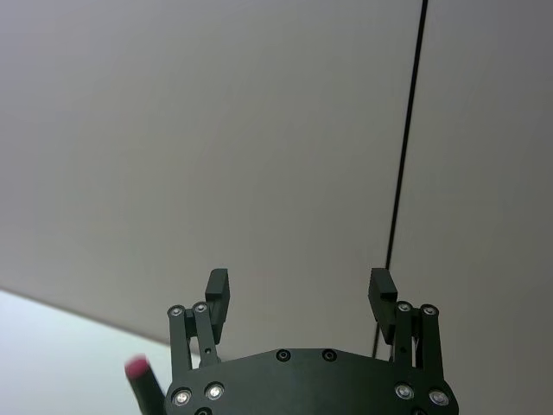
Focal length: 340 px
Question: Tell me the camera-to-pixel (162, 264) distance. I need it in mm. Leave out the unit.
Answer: 423

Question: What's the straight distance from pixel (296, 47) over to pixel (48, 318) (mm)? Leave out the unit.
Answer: 503

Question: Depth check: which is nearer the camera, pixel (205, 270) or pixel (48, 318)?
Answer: pixel (205, 270)

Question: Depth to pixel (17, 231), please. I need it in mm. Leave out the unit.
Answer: 505

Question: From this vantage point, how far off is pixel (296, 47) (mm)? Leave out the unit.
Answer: 299

